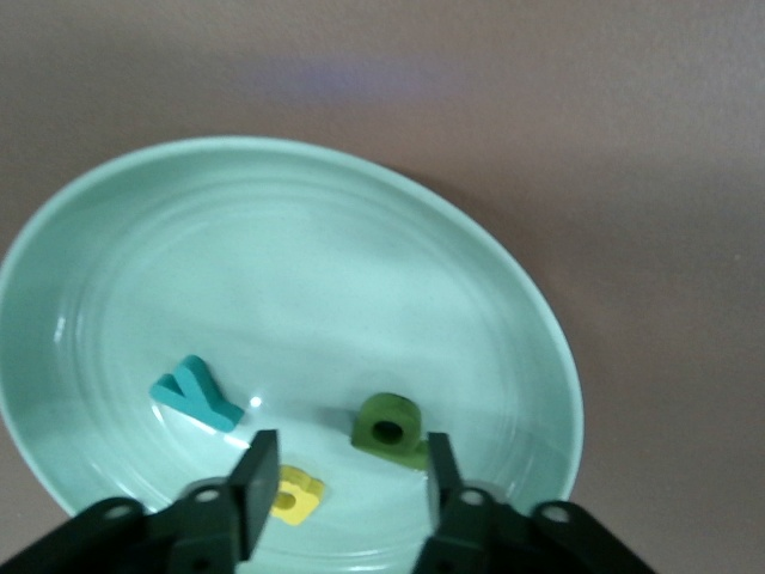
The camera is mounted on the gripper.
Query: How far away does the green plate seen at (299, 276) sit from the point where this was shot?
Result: 153 millimeters
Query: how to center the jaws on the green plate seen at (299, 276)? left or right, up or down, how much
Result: left 18 millimeters and up 65 millimeters
